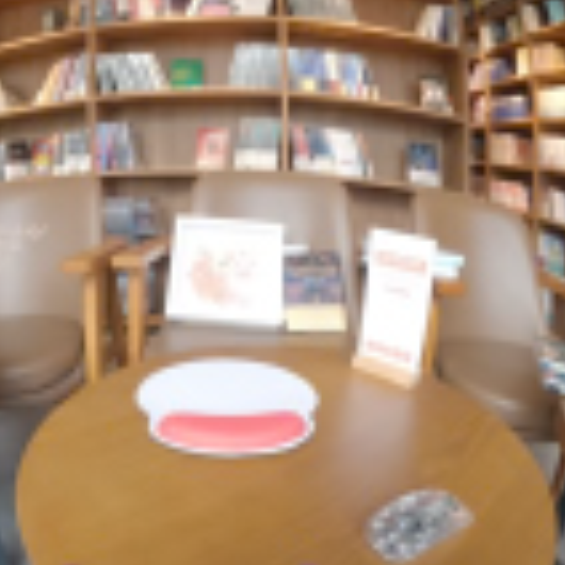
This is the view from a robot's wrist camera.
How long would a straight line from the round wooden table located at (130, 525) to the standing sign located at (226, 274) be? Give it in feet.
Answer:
About 3 feet.
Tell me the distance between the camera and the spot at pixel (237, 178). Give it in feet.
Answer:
About 4 feet.
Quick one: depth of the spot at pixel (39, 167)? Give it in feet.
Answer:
About 7 feet.
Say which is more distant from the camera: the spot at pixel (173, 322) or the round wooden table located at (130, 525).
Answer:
The spot at pixel (173, 322).
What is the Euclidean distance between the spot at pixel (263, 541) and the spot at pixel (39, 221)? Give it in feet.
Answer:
About 4 feet.
